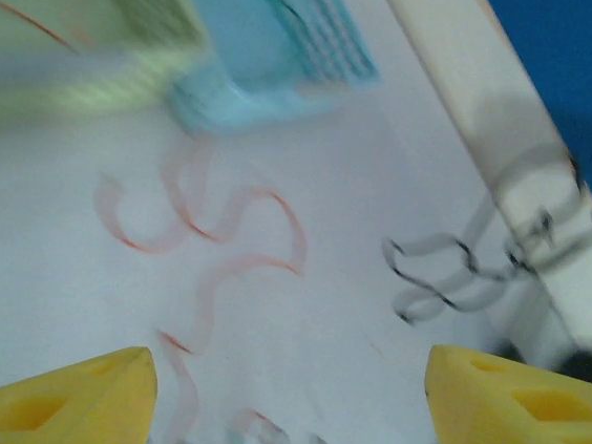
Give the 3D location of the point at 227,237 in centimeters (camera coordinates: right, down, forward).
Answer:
(-5.8, 1.3, 34.3)

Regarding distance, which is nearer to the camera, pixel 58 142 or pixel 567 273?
pixel 58 142

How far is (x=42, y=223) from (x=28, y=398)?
0.721 feet

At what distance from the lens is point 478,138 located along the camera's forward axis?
0.720 m

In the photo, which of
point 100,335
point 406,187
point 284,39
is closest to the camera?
point 100,335

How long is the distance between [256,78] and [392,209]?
0.736 ft

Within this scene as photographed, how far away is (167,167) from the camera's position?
1.076 ft

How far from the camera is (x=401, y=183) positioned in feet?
1.788

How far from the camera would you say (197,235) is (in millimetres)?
326

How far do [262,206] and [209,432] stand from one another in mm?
188

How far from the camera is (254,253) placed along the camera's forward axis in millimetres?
356

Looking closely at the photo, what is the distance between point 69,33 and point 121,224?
156mm

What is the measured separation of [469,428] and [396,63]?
0.662 meters

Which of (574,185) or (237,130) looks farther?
(574,185)

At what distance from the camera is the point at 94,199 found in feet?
0.927

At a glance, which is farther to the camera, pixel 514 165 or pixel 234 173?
pixel 514 165

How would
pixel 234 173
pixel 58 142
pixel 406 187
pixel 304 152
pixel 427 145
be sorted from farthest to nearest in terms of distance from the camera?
1. pixel 427 145
2. pixel 406 187
3. pixel 304 152
4. pixel 234 173
5. pixel 58 142

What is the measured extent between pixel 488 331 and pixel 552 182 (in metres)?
0.284

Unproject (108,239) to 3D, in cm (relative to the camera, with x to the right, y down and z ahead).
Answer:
(-12.9, 1.2, 28.0)

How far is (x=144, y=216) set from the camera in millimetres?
302

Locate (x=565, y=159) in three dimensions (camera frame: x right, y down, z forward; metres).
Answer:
(0.421, -0.099, 0.650)

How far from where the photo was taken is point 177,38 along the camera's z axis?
29.9cm

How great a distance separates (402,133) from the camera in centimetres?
59.0
